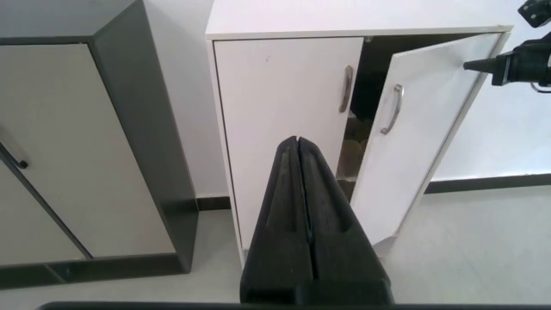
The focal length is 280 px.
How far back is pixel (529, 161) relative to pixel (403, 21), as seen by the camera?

Depth difference is 26.6in.

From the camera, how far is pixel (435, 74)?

Maybe 20.6in.

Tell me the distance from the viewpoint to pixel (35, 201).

That's 25.0in.

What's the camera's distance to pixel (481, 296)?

Close to 35.8in.

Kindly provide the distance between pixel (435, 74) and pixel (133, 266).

38.3in

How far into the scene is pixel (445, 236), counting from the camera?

About 41.4in.

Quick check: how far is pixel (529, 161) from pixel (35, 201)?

Estimated: 66.6in.

